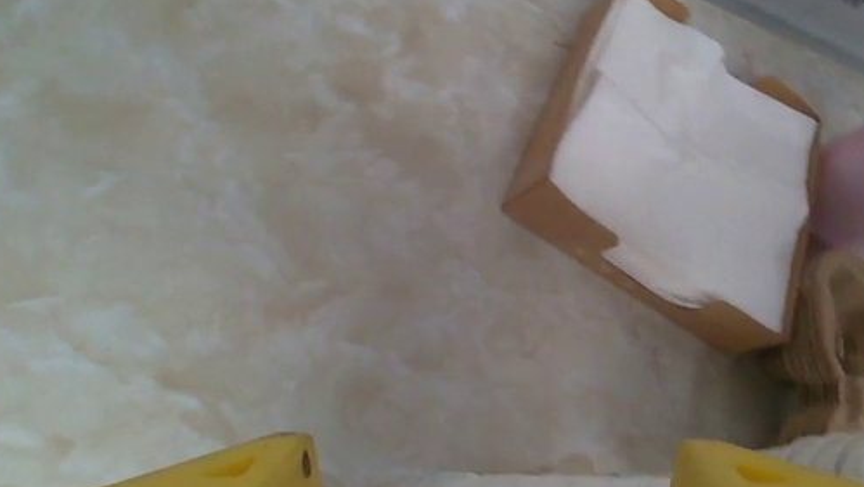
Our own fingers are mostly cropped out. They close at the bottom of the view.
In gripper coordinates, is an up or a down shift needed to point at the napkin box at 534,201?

down

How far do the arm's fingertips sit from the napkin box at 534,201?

33.5 cm

